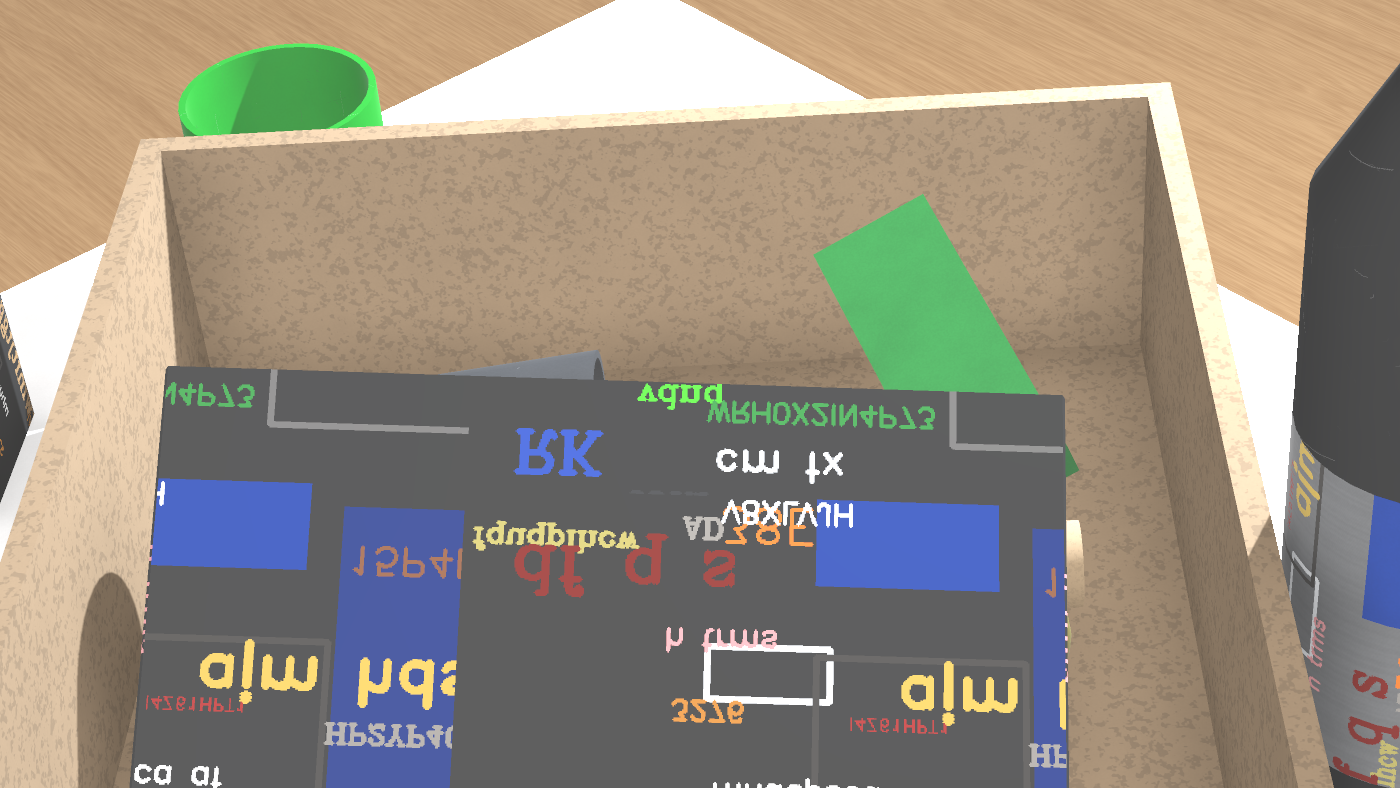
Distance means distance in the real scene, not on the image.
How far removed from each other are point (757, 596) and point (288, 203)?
0.377m

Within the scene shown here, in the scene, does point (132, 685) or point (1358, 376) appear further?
point (132, 685)

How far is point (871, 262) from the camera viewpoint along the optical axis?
3.286ft

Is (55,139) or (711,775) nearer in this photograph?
(711,775)

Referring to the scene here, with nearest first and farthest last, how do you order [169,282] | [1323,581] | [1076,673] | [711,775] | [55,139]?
[711,775]
[1323,581]
[1076,673]
[169,282]
[55,139]

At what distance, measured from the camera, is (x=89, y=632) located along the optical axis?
0.929 meters

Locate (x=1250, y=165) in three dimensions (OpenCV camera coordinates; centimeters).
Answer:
(53.0, -22.0, 262.2)

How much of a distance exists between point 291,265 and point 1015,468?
0.408m

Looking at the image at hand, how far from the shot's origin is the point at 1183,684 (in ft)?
3.115

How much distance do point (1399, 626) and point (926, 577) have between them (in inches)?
6.01

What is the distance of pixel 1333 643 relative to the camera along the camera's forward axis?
0.834 metres

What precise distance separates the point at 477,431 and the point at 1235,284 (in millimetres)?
1783

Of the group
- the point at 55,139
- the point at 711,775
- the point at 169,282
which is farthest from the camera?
the point at 55,139

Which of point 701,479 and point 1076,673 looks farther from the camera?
point 1076,673

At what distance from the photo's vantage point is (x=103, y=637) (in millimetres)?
945

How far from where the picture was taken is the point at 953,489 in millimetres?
776

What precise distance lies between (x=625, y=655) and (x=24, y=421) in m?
0.442

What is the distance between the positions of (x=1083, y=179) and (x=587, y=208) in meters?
0.194

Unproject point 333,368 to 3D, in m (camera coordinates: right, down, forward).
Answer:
(-0.151, -0.010, 1.121)

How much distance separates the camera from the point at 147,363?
102.2 cm

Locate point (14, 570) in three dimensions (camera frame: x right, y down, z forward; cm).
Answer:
(-21.7, 5.6, 86.3)

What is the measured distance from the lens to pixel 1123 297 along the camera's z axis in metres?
1.093

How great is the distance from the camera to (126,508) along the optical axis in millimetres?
983
